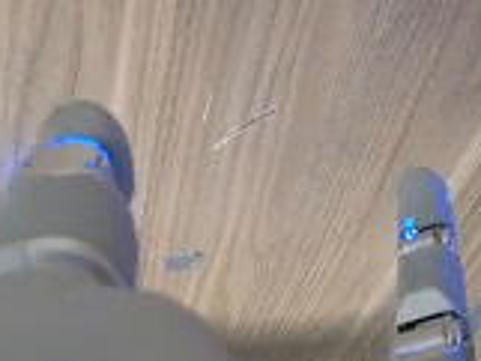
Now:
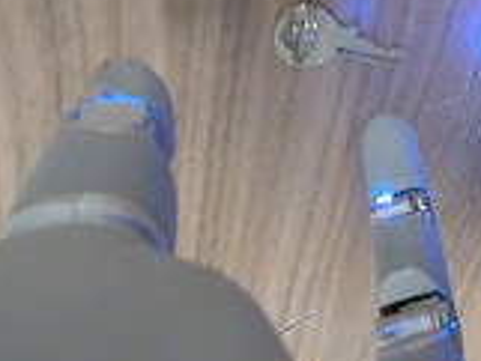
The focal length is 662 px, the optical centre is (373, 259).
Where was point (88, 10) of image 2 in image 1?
out of view
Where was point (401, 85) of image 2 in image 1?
out of view
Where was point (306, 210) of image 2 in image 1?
out of view
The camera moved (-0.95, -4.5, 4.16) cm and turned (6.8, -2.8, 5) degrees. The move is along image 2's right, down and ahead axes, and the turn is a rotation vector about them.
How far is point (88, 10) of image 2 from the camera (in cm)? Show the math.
Same point in image 1: out of view, so can't triangulate
Depth ≈ 17.7 cm
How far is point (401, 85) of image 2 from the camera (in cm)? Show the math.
Same point in image 1: out of view, so can't triangulate
Depth ≈ 20.9 cm
